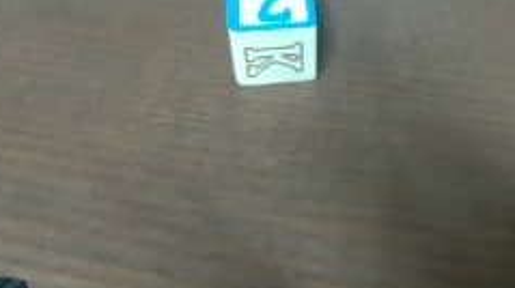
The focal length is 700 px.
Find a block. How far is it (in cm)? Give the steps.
Location: (272, 13)
Edge pixels: (230, 28), (316, 22)
Span in pixels = √((316 - 230)² + (28 - 22)²) = 86 px
Real span ≈ 2.9 cm
Distance = focal length · real span / span in pixels = 700 · 2.9 / 86 = 23.6 cm
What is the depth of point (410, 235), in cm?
22.3
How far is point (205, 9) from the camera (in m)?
0.278
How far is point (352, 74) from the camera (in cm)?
26.1
